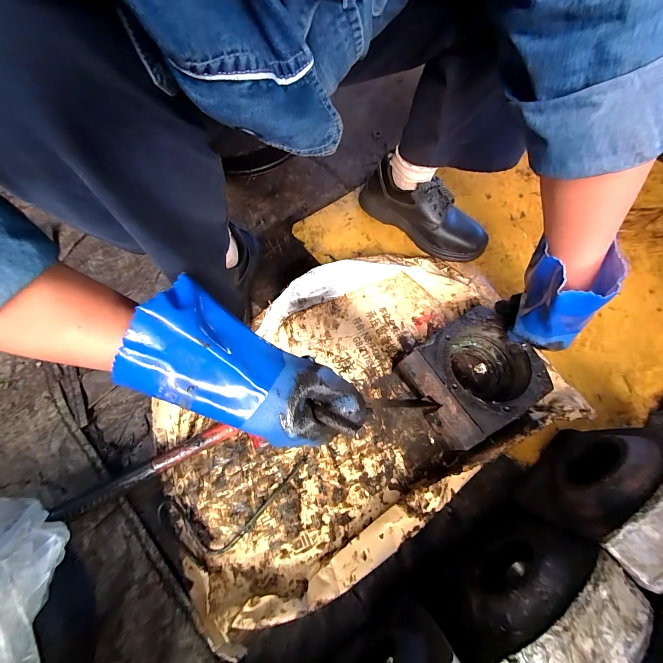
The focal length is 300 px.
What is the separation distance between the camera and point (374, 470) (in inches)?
17.96

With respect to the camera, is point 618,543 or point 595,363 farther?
point 595,363

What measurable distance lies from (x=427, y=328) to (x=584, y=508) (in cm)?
30.7

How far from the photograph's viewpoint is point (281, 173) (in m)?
0.678

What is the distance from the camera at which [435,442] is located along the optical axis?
47.4 cm

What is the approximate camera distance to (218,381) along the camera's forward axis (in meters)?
0.248

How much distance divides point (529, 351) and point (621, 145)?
0.304m

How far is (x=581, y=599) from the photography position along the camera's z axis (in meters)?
0.259

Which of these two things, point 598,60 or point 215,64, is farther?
point 598,60

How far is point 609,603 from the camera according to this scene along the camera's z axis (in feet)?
0.852

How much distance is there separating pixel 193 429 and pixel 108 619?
9.90 inches

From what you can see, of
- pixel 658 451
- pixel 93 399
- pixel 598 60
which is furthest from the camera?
pixel 93 399

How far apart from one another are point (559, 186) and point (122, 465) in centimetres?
66.2

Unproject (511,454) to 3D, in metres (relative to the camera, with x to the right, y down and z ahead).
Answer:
(0.279, 0.190, 0.461)

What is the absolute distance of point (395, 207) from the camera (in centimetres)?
57.8

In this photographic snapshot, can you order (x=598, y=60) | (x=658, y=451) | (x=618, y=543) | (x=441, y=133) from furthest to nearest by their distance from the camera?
(x=441, y=133)
(x=658, y=451)
(x=618, y=543)
(x=598, y=60)

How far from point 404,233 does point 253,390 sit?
1.618 ft

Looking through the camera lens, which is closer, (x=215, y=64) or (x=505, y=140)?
(x=215, y=64)

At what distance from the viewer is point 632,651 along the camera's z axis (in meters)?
0.245

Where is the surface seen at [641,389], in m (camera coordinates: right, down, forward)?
(0.513, 0.096, 0.493)

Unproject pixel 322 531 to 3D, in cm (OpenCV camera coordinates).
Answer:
(-1.4, 28.9, 42.9)

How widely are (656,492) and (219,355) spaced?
425 millimetres

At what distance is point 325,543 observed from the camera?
1.391ft
